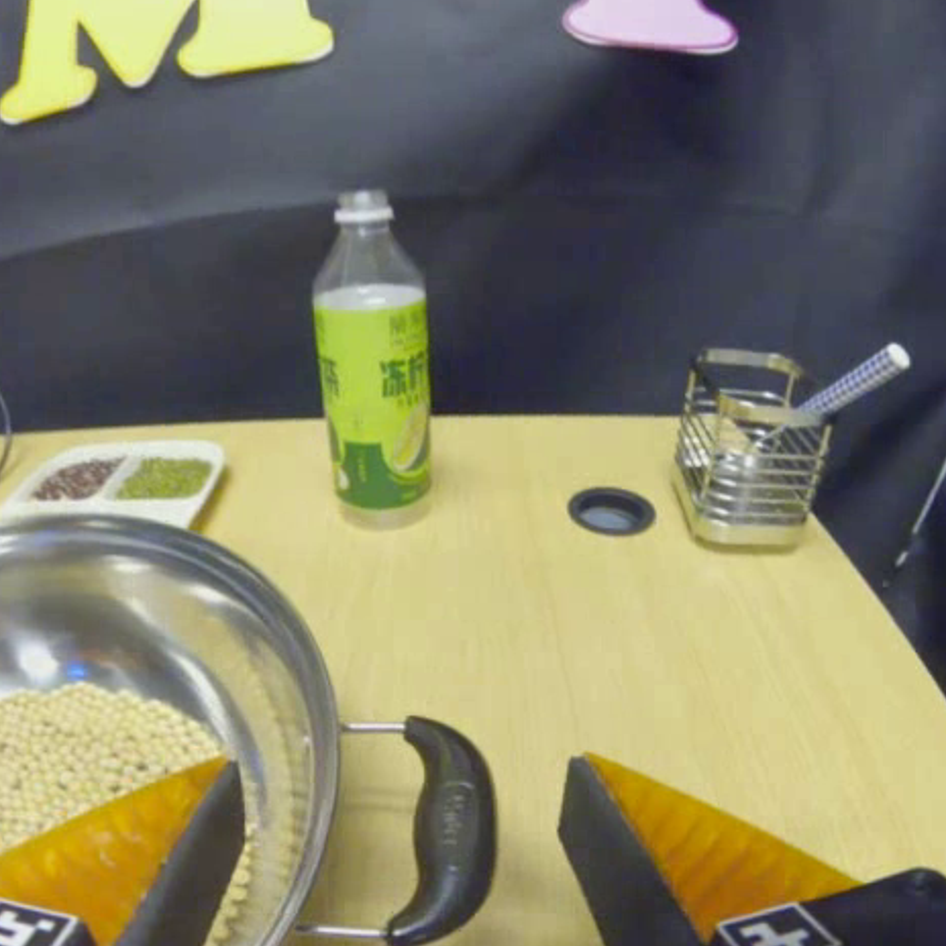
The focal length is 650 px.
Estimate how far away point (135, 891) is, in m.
0.086
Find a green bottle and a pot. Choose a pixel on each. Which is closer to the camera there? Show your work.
Green bottle: at (370, 294), depth ≈ 32.0 cm
Pot: at (62, 600), depth ≈ 27.0 cm
Comparison: 27.0 < 32.0
Answer: pot
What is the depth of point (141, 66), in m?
0.457
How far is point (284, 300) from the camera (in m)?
0.596
